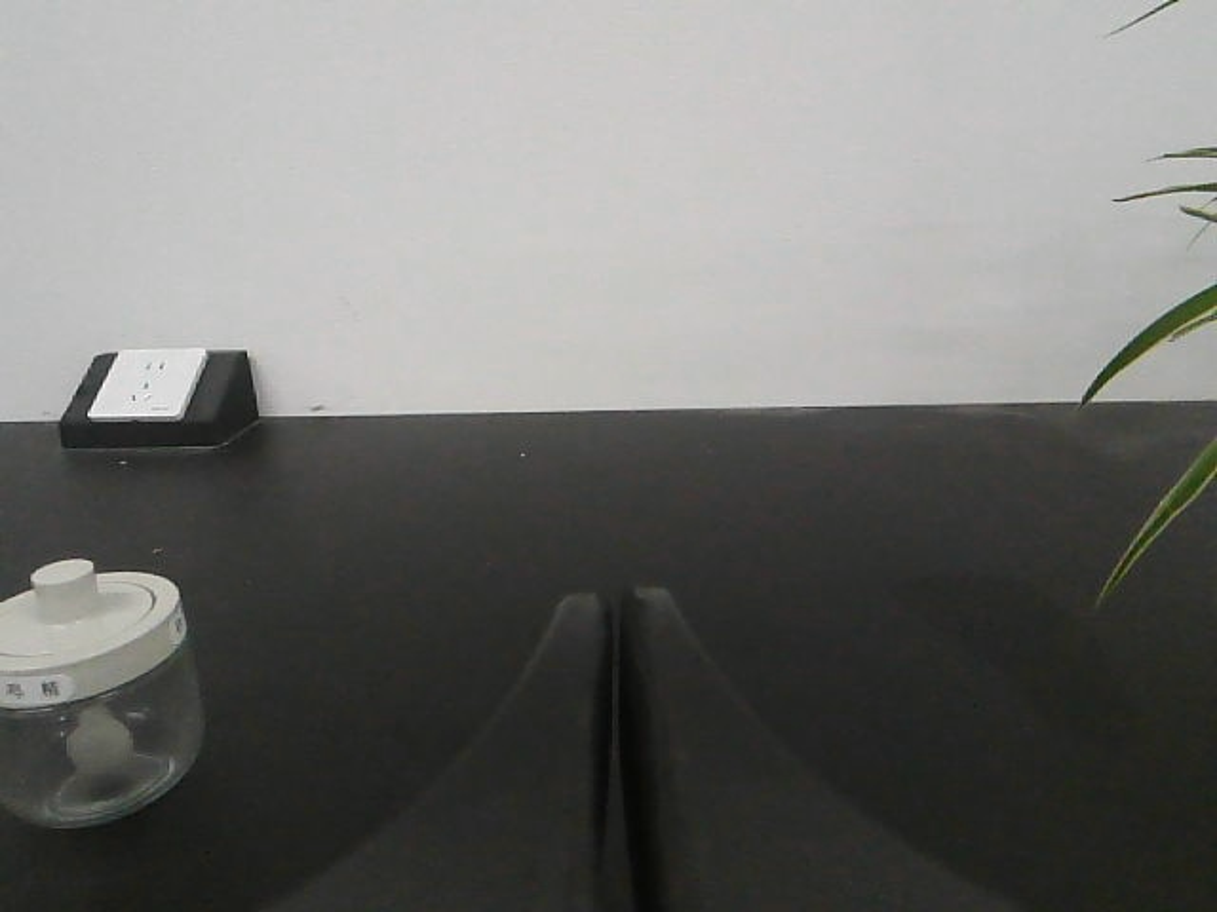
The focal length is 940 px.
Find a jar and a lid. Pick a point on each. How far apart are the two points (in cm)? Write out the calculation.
Jar: pixel (99, 684), depth: about 36.1 cm
Lid: pixel (86, 631), depth: about 37.3 cm
Difference across the image: about 2.1 cm
Depth difference = 37.3 - 36.1 = 1.2 cm
Total distance = sqrt(difference across the image^2 + depth difference^2) = sqrt(2.1^2 + 1.2^2) = 2.4 cm
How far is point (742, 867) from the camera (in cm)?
6.2
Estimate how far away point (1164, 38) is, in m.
0.794
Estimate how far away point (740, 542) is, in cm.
62.4
